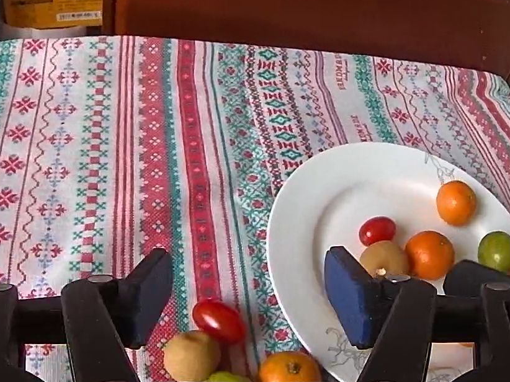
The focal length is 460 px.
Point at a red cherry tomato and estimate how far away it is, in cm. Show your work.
Pixel: (216, 319)
Opposite edges: (193, 307), (246, 335)
Size in the image = √((246 - 193)² + (335 - 307)²) = 60 px
Real size ≈ 3.1 cm
Distance from the camera = focal length · real size / size in the image = 460 · 3.1 / 60 = 23.8 cm
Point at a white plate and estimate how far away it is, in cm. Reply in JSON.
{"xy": [350, 184], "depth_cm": 31.8}
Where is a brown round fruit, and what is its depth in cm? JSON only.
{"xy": [381, 260], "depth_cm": 25.7}
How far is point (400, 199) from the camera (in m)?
0.322
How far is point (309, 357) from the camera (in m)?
0.214
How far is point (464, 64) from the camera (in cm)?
45.7
